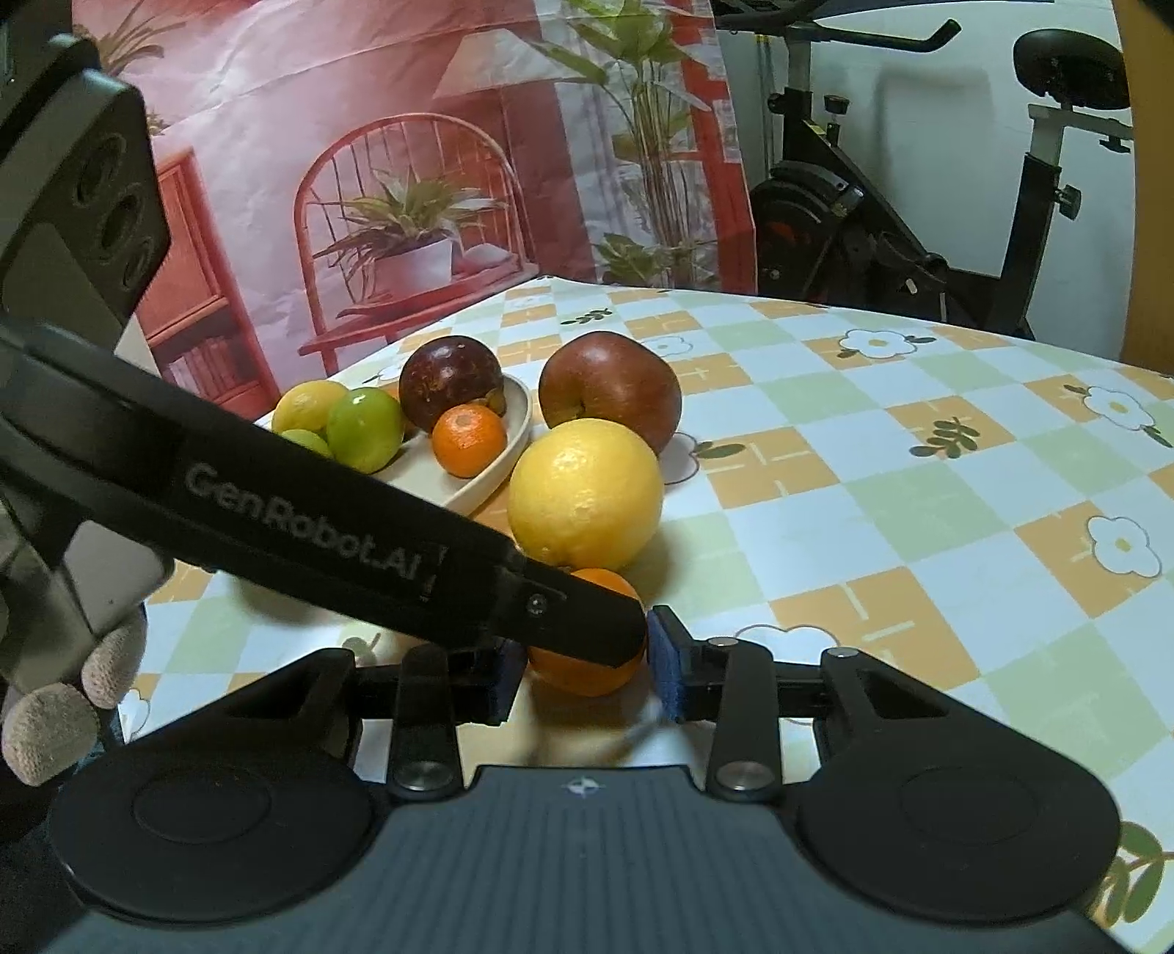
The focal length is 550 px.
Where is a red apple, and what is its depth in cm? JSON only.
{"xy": [605, 376], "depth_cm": 22.9}
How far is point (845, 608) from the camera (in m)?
0.165
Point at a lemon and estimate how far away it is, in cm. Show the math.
Pixel: (585, 501)
Opposite edges: (509, 486), (662, 501)
Size in the image = √((662 - 509)² + (501 - 486)²) = 154 px
Physical size ≈ 5.3 cm
Distance from the camera = focal length × physical size / size in the image = 550 × 5.3 / 154 = 18.9 cm
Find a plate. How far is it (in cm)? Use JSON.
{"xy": [413, 468], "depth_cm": 29.6}
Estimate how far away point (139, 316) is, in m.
0.692
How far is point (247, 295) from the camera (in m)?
0.774
